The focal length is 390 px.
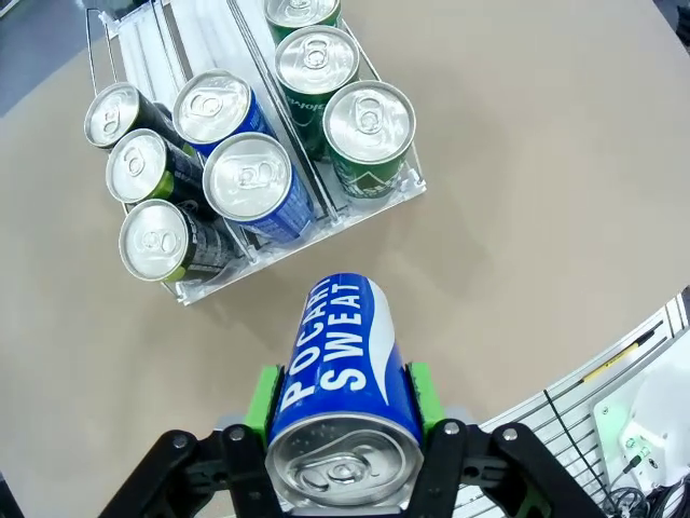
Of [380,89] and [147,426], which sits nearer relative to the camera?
[380,89]

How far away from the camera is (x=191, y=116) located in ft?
0.701

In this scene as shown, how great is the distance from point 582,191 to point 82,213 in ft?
1.755

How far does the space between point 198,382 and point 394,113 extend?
0.968ft

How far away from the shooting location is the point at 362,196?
11.80 inches

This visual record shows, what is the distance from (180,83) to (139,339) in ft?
0.885

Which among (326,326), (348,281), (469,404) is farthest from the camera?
(469,404)

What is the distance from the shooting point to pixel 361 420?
0.322ft

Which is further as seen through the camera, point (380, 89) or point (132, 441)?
point (132, 441)

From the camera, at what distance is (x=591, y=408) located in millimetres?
457

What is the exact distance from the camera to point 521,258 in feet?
1.119

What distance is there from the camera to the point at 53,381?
1.147ft

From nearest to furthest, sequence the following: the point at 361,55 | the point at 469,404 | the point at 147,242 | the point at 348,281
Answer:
the point at 348,281, the point at 147,242, the point at 469,404, the point at 361,55

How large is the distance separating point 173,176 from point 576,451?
1.991ft

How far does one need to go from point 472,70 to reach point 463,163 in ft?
0.348

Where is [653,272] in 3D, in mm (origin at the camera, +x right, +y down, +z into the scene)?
(340, 12, 334)

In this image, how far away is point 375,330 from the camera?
14.9cm

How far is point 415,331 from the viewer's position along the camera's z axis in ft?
1.117

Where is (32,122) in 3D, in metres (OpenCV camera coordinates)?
(-0.418, -0.186, 0.372)

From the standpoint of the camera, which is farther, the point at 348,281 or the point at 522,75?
the point at 522,75

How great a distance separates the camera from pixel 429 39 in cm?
35.7

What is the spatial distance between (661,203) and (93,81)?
69.0 cm

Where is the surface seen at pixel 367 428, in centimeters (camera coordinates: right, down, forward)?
(0.6, 4.5, 9.9)
